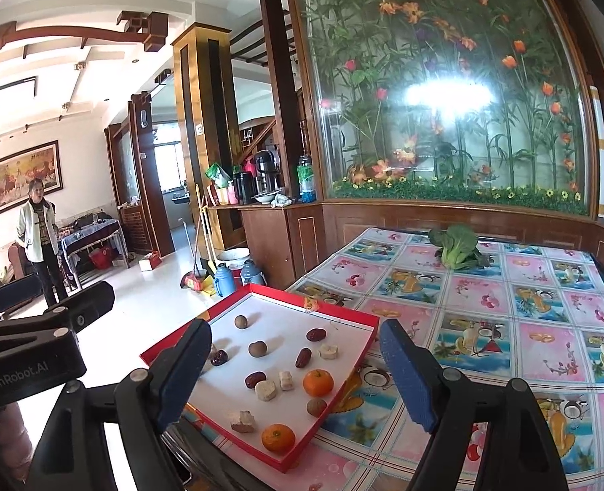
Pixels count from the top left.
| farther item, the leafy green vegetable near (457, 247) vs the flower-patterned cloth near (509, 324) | The leafy green vegetable |
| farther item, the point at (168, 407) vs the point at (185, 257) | The point at (185, 257) |
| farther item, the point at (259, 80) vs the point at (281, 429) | The point at (259, 80) |
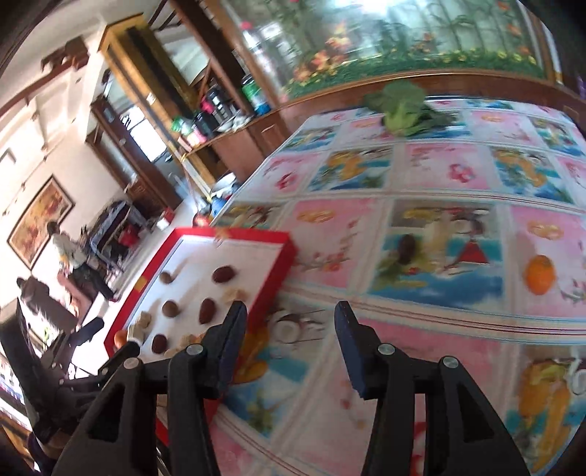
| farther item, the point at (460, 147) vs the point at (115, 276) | The point at (115, 276) |
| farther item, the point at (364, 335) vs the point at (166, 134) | The point at (166, 134) |
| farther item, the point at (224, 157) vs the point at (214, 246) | The point at (224, 157) |
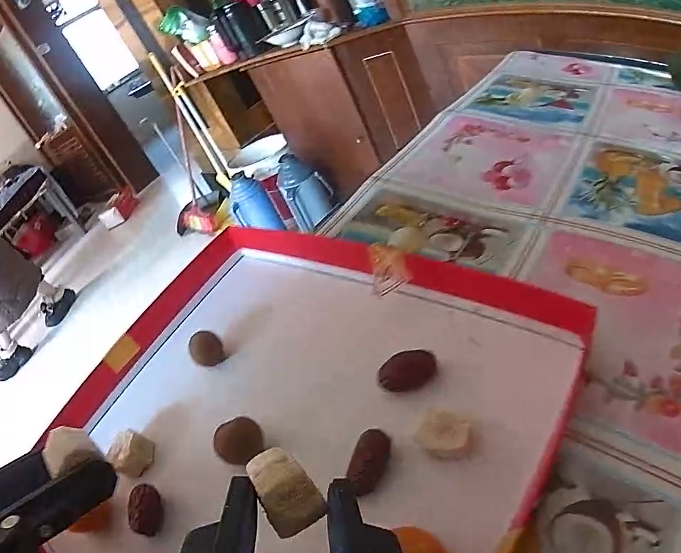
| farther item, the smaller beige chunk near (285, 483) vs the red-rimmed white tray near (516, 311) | The red-rimmed white tray |
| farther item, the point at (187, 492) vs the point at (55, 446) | The point at (187, 492) |
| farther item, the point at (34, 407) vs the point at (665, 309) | The point at (34, 407) |
